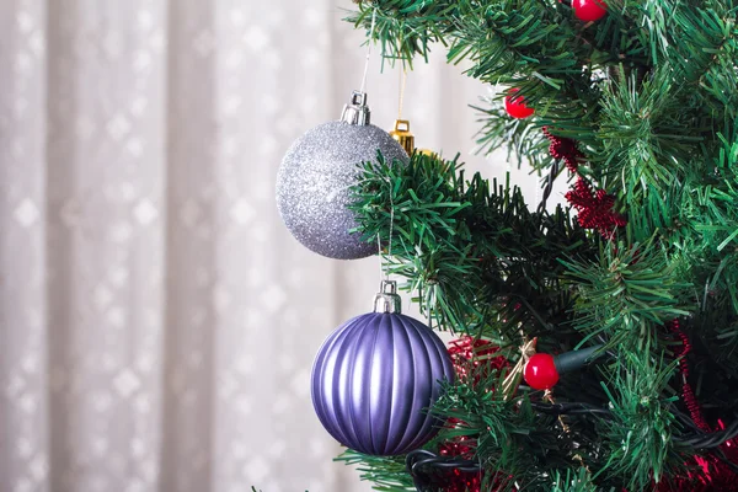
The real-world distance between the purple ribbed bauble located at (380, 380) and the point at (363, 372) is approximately 8 mm.
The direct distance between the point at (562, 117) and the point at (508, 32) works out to 56 mm.
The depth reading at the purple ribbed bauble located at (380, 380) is 493 mm.
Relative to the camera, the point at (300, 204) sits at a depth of 514 mm.
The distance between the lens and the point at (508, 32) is 457 mm.
